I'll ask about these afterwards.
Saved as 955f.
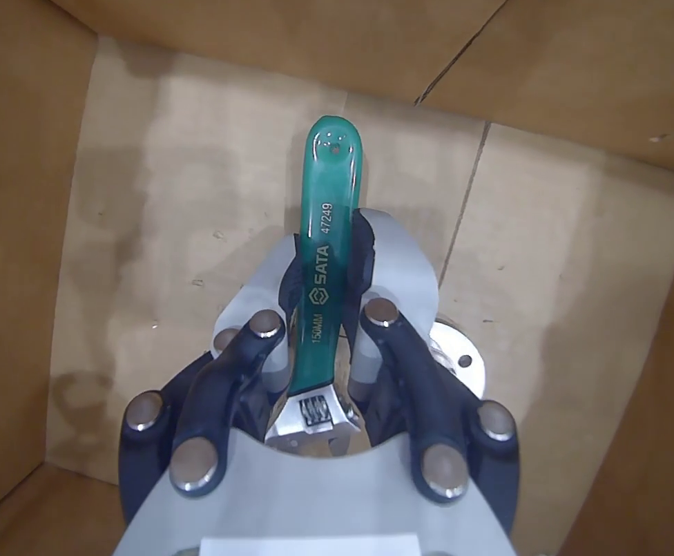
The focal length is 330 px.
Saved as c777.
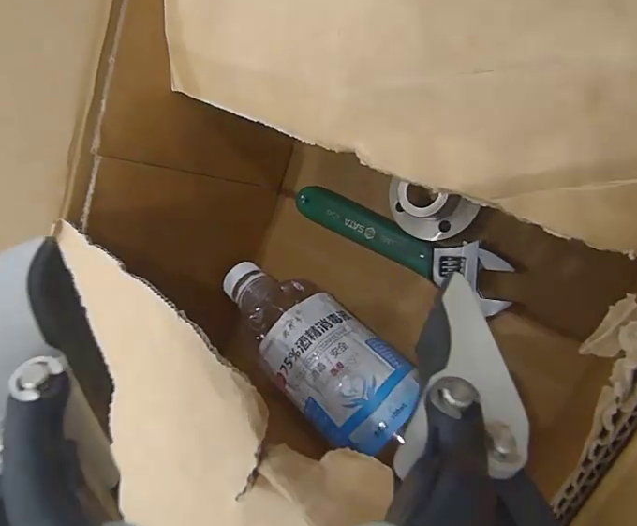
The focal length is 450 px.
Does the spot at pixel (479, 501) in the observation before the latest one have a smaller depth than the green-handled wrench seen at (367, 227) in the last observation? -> yes
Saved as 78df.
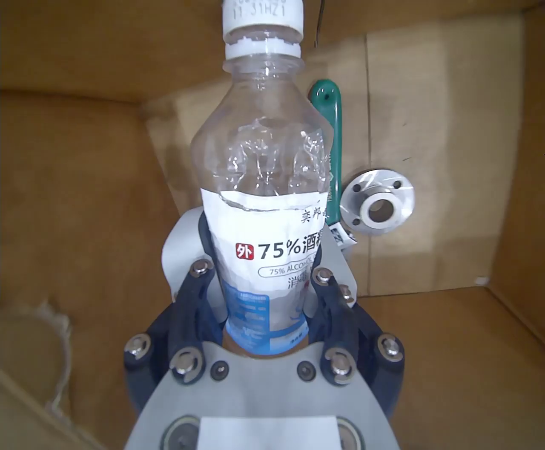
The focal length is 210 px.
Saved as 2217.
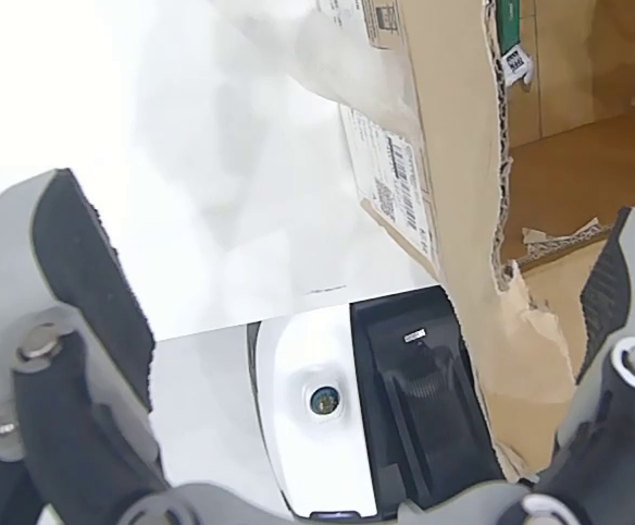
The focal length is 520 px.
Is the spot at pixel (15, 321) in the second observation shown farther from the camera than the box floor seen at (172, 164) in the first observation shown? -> no
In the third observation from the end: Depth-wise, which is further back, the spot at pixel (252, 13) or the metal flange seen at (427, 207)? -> metal flange seen at (427, 207)
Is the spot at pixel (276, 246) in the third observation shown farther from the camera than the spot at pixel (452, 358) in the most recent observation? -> no
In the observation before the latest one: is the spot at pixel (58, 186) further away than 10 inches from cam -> no
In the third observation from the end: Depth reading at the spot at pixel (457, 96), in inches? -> 5.7
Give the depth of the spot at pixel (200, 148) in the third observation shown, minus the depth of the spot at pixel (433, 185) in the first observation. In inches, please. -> -2.5
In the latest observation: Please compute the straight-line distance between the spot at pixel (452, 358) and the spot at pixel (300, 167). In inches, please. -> 27.7
